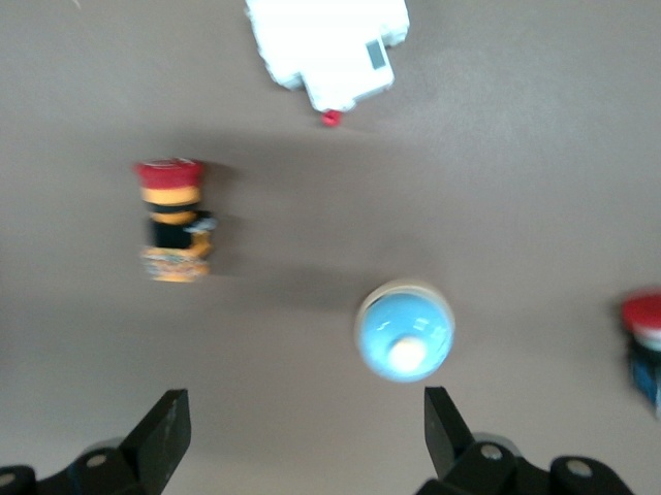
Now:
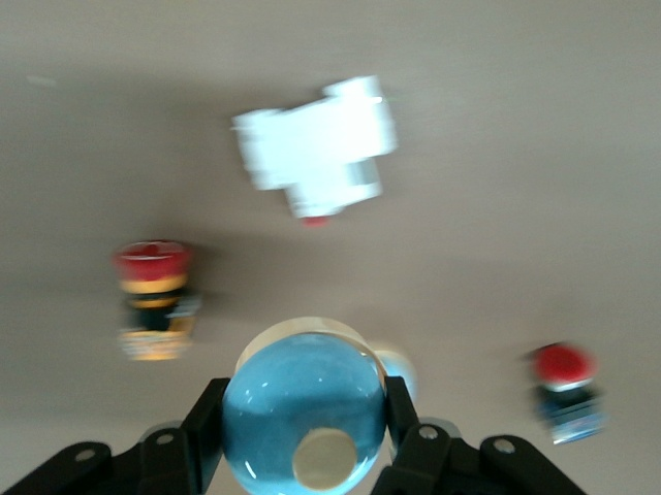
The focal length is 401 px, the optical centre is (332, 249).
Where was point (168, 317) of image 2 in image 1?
[188, 231]
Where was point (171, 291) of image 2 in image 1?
[189, 205]
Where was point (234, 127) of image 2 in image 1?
[253, 29]
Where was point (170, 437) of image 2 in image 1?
on the gripper
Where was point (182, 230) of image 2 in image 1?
[205, 147]
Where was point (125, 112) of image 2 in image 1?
[148, 24]
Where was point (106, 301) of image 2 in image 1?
[137, 227]
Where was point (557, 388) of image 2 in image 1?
[654, 337]
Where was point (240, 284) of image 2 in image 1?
[264, 207]
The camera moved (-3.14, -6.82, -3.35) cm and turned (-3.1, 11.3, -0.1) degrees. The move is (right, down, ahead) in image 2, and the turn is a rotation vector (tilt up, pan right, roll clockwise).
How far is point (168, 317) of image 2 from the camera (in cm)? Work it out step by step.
Match in image 1: (188, 231)
Lens distortion: small
Without the rotation = (188, 231) rotated by (3.1, -11.3, 0.1) degrees = (90, 206)
Parallax in y = 206 - 317 = -111 px
Pixels from centre = 206 - 249 = -43 px
Depth = (focal length * move down - pixels from centre * move ahead) / parallax = (401 * (-6.82) - (-43) * (-3.35)) / (-111) = (-2734.82 - 144.05) / (-111) = -2878.87 / (-111) = 25.9 cm
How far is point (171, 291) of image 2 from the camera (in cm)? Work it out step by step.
Match in image 1: (189, 205)
Lens distortion: small
Without the rotation = (189, 205) rotated by (3.1, -11.3, 0.1) degrees = (90, 177)
Parallax in y = 177 - 291 = -114 px
Pixels from centre = 177 - 249 = -72 px
Depth = (focal length * move down - pixels from centre * move ahead) / parallax = (401 * (-6.82) - (-72) * (-3.35)) / (-114) = (-2734.82 - 241.2) / (-114) = -2976.02 / (-114) = 26.1 cm
